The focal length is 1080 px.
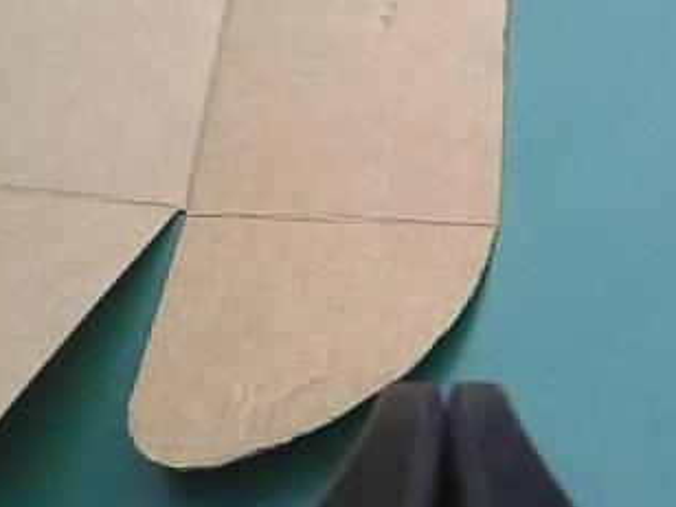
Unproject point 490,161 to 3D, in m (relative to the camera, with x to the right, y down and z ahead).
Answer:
(0.049, -0.029, 0.342)

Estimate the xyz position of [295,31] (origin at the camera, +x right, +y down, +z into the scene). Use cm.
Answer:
(-1.5, -7.8, 37.9)

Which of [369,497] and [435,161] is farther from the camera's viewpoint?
[435,161]

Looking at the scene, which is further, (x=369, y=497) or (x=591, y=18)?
(x=591, y=18)

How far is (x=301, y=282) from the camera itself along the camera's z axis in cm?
32.9

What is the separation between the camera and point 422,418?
4.25 inches

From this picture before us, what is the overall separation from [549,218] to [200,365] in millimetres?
113

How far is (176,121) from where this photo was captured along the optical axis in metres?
0.366

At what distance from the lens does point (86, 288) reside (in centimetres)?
33.6

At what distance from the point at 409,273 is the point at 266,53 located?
0.331ft

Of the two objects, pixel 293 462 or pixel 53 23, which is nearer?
pixel 293 462

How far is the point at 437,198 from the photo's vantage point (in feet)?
1.110

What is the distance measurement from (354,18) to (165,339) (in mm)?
133

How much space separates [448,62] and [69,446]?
170mm

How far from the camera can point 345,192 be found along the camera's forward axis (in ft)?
1.130

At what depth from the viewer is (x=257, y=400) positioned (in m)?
0.308

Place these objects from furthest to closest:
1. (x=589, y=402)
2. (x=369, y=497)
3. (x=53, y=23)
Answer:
(x=53, y=23), (x=589, y=402), (x=369, y=497)

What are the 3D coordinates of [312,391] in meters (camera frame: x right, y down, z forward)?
(-0.007, 0.039, 0.309)

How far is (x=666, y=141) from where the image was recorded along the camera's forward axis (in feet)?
1.112

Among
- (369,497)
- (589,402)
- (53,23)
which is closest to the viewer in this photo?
(369,497)

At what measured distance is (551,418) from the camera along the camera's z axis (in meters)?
0.302

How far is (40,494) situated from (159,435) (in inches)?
1.42
